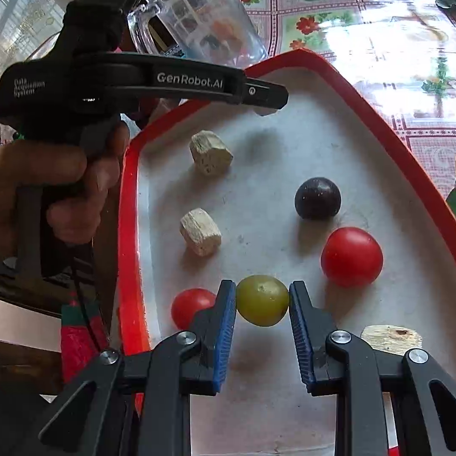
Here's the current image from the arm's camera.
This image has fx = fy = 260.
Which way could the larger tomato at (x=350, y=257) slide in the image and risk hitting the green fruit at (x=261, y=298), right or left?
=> left
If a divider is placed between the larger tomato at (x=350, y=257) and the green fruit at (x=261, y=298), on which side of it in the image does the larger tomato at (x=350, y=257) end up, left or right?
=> right
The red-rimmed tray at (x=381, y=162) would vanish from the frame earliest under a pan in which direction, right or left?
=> left
